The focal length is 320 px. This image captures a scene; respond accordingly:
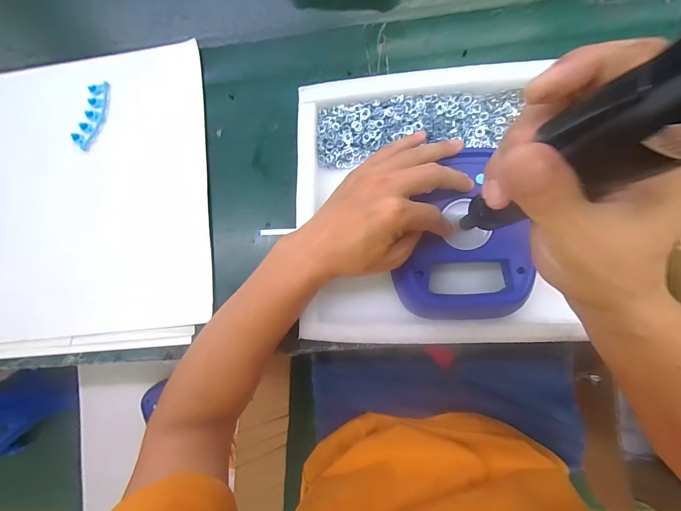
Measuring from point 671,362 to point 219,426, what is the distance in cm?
36.5

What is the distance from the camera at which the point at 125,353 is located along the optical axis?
0.41 metres

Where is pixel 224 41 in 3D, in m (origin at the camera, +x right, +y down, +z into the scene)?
(-0.157, -0.290, 0.437)

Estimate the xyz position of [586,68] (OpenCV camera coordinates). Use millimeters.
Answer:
(107, -81, 140)

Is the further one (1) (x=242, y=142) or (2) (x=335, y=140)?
(1) (x=242, y=142)

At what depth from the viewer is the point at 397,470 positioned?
410 millimetres

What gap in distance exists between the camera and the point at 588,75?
0.14 m

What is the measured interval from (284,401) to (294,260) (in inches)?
28.28

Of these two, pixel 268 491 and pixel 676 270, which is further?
pixel 268 491

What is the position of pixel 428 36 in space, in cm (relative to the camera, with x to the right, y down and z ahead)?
(11.3, -28.0, 41.3)

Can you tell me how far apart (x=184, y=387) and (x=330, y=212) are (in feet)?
0.75

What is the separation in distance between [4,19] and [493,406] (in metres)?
1.05

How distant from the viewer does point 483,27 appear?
1.325 feet

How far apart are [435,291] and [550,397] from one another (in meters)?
0.35

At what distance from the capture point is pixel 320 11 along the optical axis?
43.6 centimetres

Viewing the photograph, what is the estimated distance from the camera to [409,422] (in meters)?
0.45

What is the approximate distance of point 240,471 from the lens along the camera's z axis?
79.7 cm

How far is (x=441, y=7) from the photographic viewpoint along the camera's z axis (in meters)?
0.42

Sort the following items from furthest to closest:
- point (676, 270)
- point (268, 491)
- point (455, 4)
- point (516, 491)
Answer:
1. point (268, 491)
2. point (455, 4)
3. point (516, 491)
4. point (676, 270)

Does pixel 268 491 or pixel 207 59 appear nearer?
pixel 207 59

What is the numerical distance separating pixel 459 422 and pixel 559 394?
195 millimetres

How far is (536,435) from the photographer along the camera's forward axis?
20.13 inches

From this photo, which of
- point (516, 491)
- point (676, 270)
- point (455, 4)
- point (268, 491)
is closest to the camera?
point (676, 270)
